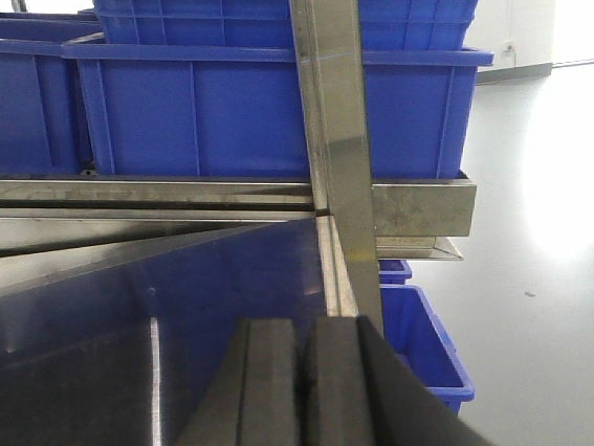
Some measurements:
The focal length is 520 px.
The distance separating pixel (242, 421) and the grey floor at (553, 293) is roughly 196.3 cm.
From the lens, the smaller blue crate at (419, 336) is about 120.8 cm away.
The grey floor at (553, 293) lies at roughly 181.5 cm from the camera.
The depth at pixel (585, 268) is 195.9 cm.
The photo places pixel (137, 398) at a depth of 32.3 cm.
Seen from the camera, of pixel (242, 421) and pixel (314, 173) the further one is pixel (314, 173).
